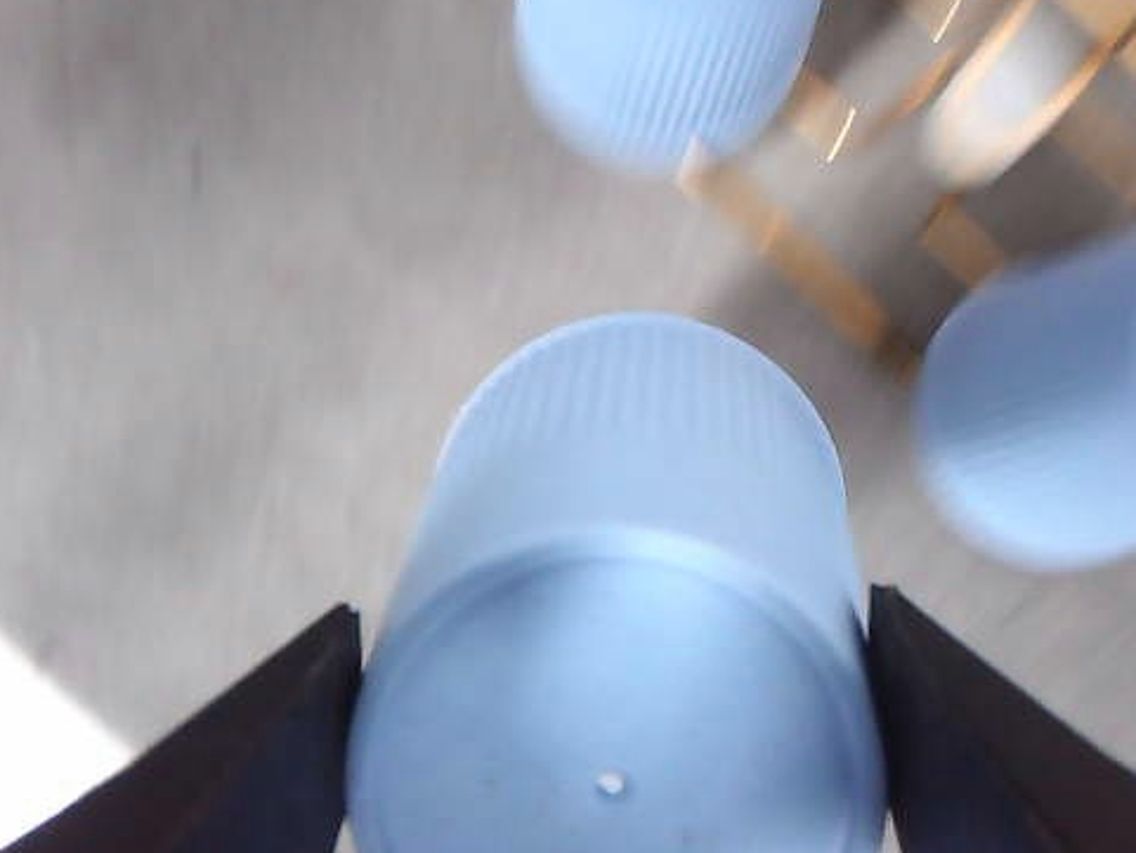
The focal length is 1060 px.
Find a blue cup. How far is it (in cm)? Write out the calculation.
Pixel: (617, 731)
Opposite edges: (383, 632), (858, 632)
Span in the image = 858 - 383 = 475 px
Physical span ≈ 4.9 cm
Depth = focal length * physical span / span in the image = 1060 * 4.9 / 475 = 10.9 cm
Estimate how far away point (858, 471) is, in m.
0.347
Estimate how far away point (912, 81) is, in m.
0.345
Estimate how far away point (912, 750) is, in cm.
10.2
